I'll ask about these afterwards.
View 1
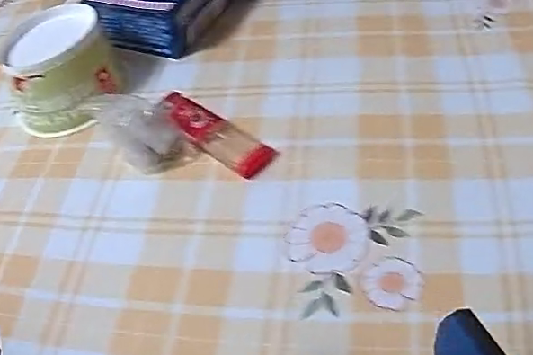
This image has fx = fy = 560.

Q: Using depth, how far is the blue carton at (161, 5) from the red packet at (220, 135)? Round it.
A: 0.11 m
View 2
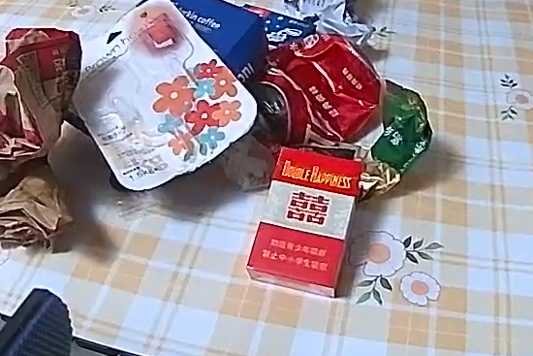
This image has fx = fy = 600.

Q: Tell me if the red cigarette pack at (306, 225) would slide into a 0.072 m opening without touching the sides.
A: Yep
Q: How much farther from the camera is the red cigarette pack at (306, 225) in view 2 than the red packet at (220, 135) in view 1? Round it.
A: 0.06 m
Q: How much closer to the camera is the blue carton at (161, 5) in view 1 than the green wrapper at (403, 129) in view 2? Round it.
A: 0.06 m
